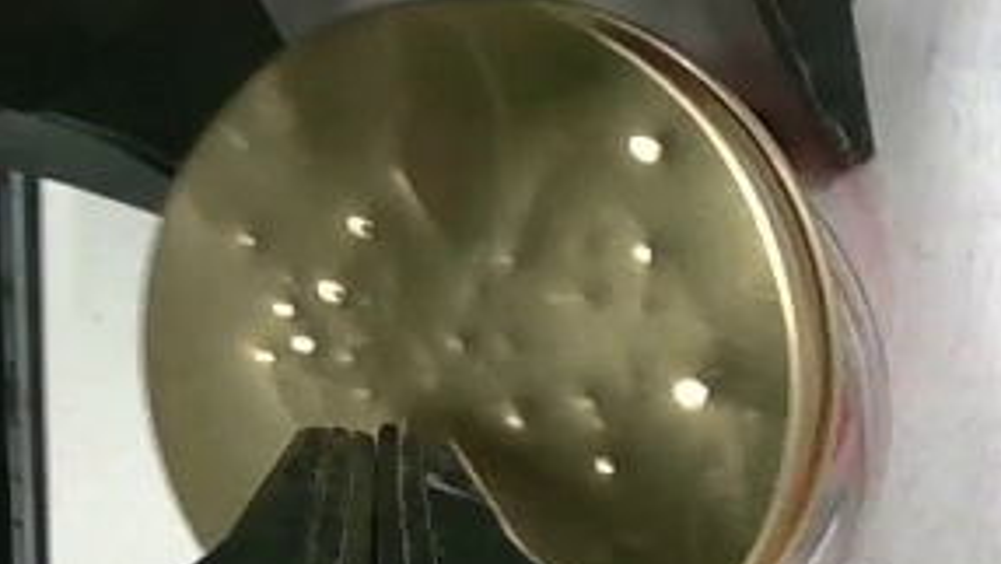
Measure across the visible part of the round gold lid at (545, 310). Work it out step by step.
True size ≈ 8.0 cm
Opposite edges: (167, 217), (833, 382)
Apparent size = √((833 − 167)² + (382 − 217)²) = 686 px
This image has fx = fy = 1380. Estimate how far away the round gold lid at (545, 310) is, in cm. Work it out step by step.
Depth = focal length × true size ÷ apparent size = 1380 × 8.0 ÷ 686 = 16.1 cm
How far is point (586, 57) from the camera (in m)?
0.145
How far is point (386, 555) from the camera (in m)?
0.111
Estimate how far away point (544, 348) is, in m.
0.149
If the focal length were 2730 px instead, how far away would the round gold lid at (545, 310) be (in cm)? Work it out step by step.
Depth = focal length × true size ÷ apparent size = 2730 × 8.0 ÷ 686 = 31.8 cm
